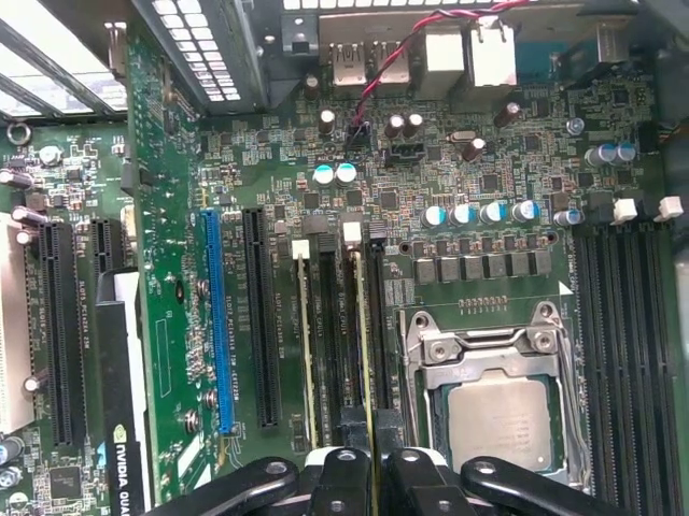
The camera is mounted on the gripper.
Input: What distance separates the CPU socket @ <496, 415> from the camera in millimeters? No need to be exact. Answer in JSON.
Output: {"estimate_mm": 180}
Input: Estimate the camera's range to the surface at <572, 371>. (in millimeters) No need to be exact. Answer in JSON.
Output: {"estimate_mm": 188}
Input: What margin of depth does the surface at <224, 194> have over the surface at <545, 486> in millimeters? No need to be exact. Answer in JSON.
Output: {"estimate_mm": 93}
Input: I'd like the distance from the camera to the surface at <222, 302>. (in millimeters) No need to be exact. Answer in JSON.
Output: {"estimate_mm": 177}
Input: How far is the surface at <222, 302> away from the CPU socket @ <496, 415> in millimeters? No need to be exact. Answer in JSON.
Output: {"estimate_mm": 125}
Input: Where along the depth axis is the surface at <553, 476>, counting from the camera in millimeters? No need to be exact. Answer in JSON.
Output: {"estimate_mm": 181}
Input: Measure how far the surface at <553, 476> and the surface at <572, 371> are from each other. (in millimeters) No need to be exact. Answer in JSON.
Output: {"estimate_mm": 46}
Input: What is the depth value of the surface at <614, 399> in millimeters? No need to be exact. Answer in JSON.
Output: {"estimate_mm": 188}
